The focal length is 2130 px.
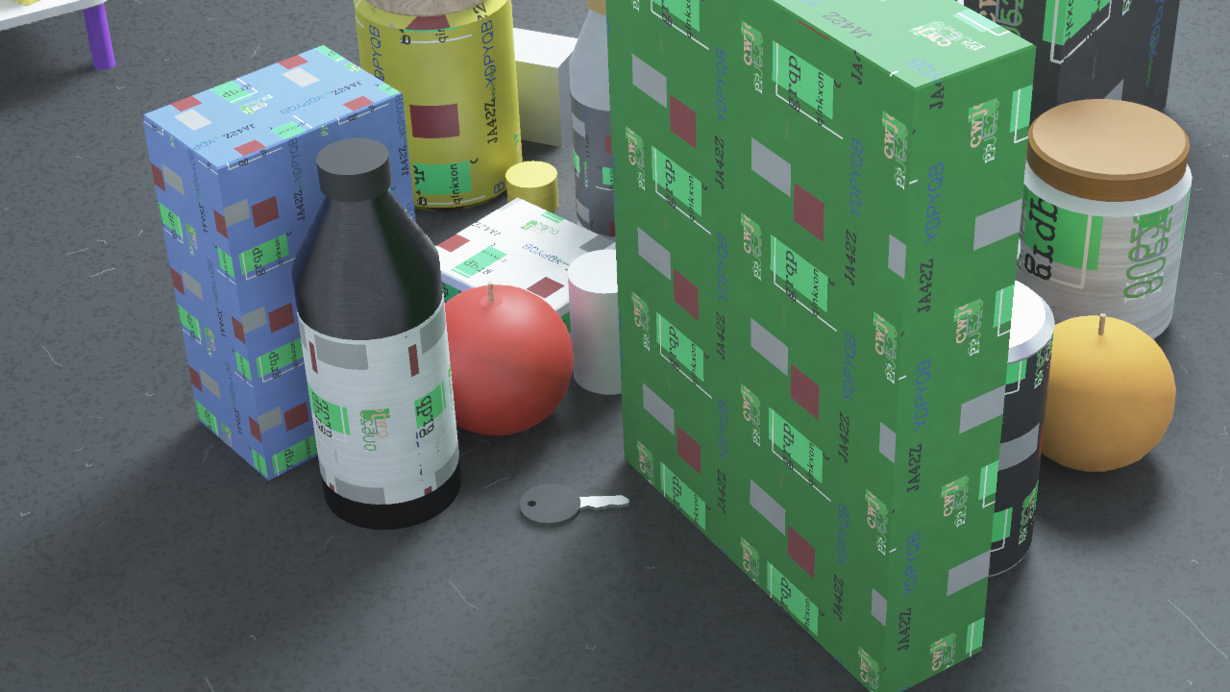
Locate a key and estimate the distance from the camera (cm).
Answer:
[561,505], 96.5 cm

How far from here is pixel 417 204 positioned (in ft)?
3.84

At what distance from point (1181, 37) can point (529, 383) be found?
554mm

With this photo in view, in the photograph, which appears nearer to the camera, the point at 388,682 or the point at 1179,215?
the point at 388,682

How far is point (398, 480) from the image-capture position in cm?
94.4

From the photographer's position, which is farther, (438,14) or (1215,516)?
(438,14)

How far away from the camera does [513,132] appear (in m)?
1.17

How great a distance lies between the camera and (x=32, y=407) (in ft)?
3.42

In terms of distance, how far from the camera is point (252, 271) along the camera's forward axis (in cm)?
92.9

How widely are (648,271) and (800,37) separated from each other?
0.19 metres

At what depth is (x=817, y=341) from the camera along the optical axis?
0.81 metres

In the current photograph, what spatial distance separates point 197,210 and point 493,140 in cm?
26.5

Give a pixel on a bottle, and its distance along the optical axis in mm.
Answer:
[375,348], 901 mm

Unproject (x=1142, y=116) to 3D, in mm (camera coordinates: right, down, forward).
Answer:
(255, -111, 1031)

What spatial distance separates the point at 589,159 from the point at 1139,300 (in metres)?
0.29

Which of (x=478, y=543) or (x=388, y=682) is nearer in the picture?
(x=388, y=682)

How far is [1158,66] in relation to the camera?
1.21 m

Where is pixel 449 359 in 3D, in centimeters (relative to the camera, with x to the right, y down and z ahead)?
(-7.3, 0.6, 94.4)

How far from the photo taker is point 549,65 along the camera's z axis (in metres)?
1.20
